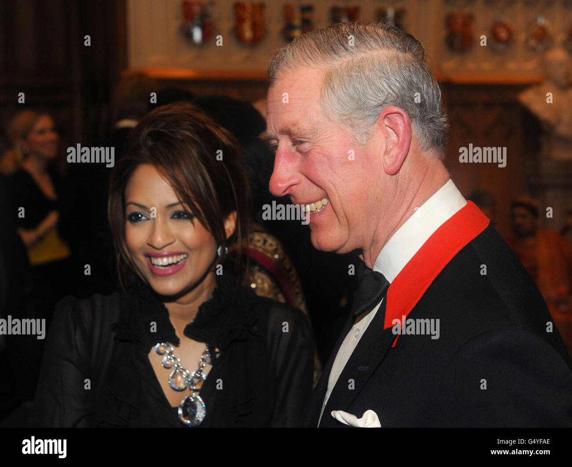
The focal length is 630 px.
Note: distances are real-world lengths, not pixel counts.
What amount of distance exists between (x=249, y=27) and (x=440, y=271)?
5.98 m

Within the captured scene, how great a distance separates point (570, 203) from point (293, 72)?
19.9ft

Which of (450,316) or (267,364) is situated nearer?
(450,316)

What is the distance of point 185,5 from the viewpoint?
661cm

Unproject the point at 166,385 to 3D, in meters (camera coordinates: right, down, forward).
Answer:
(-0.37, 0.47, 1.95)

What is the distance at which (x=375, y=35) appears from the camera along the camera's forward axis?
1.38 meters

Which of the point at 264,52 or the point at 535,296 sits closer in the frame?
the point at 535,296

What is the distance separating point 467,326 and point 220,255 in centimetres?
107

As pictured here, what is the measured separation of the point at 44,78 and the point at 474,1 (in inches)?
190

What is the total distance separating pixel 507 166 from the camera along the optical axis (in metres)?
7.14

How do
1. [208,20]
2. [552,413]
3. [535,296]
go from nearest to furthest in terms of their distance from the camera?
[552,413] → [535,296] → [208,20]

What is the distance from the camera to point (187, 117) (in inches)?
78.7

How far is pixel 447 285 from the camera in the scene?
48.7 inches

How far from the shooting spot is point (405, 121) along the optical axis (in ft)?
4.27

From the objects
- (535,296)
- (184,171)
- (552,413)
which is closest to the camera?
(552,413)

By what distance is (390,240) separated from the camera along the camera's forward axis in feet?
4.54

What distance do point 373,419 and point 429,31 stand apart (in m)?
6.34

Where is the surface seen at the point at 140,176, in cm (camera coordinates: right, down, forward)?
(-45, -18, 195)

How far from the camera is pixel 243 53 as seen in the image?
271 inches

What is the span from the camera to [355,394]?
4.31 feet

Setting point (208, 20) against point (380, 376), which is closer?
point (380, 376)

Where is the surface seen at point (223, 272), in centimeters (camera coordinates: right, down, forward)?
(-21, 13, 209)

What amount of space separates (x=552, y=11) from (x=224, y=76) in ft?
12.4
